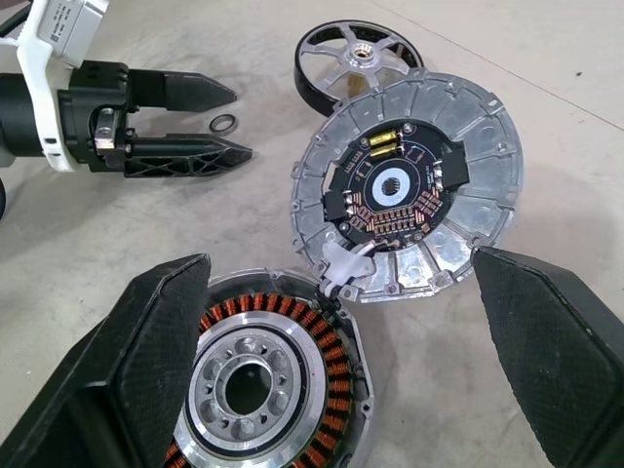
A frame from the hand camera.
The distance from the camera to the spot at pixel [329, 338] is 148 millimetres.
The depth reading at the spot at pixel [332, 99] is 231 millimetres.
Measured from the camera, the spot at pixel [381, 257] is 142 millimetres away.
